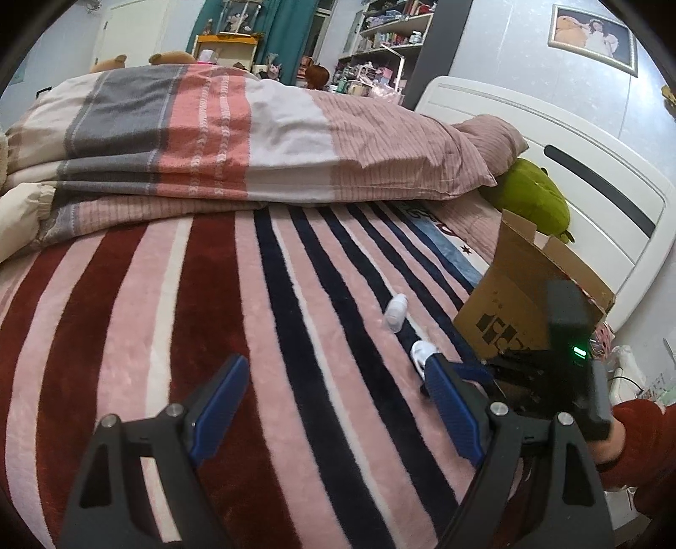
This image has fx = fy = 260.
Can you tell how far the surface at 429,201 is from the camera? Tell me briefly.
Around 68.3 cm.
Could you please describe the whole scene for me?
A bed with a striped fleecy cover fills most of the view, with a folded duvet, pillows and a green plush toy on it. Two small white items lie near an open box on the right, where a hand in a red sleeve is next to a black device with a green light. Behind the bed are teal curtains, crowded shelves and a framed picture on the wall.
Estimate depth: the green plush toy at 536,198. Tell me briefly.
That's 58.5 cm.
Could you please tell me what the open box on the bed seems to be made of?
Brown cardboard
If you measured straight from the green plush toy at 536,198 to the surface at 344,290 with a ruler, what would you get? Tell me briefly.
Estimated: 70.3 cm.
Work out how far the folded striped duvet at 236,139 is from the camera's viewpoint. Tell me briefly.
I'd say 38.0 cm.
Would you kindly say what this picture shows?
It shows a bed with striped bedding in a bedroom, with gripper jaws in the foreground and an open box near the headboard.
